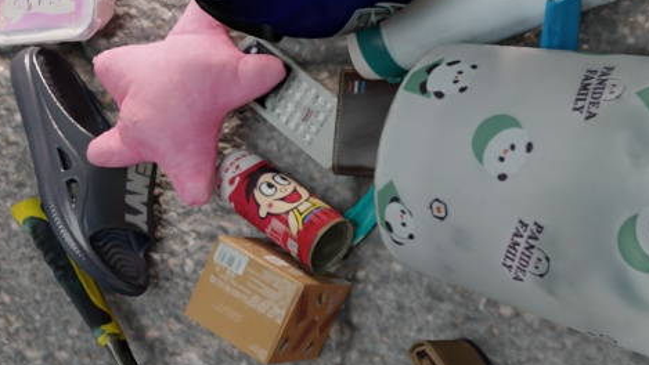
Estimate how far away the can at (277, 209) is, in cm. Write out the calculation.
Edges: (220, 152), (347, 255)
Actual size: about 14.4 cm
Apparent size = sqrt((347 - 220)^2 + (255 - 152)^2) = 164 px
Focal length: about 1270 px
Distance from the camera = focal length * actual size / apparent size = 1270 * 14.4 / 164 = 111.5 cm
